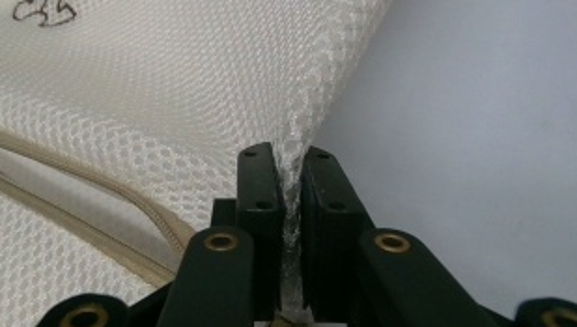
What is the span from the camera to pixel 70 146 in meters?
0.135

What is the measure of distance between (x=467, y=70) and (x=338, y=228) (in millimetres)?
104

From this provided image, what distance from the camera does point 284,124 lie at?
0.345ft

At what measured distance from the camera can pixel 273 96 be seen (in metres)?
0.153

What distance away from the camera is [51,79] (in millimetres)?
167

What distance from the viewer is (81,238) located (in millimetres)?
119

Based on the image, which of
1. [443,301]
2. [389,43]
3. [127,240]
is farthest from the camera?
[389,43]

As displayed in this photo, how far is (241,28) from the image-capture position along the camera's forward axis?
0.553 ft

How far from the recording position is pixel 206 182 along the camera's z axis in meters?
0.114

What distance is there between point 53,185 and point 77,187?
13 mm

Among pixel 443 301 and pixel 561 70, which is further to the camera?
pixel 561 70

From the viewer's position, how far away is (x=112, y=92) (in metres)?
0.163

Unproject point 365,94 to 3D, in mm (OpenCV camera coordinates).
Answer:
(27, -25, 151)

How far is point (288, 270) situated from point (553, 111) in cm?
10.7

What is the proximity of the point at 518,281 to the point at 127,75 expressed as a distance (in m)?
0.158

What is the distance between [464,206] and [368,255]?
0.073 metres

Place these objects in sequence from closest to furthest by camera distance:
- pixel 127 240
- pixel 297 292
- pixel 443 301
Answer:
1. pixel 443 301
2. pixel 297 292
3. pixel 127 240

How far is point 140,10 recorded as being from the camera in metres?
0.184

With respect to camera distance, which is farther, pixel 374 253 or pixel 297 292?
pixel 297 292

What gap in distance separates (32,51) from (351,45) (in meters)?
0.154

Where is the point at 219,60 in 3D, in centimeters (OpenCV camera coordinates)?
(-2.9, -4.2, 16.5)

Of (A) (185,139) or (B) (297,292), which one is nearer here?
(B) (297,292)

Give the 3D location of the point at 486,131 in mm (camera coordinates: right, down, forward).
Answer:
(64, -10, 139)
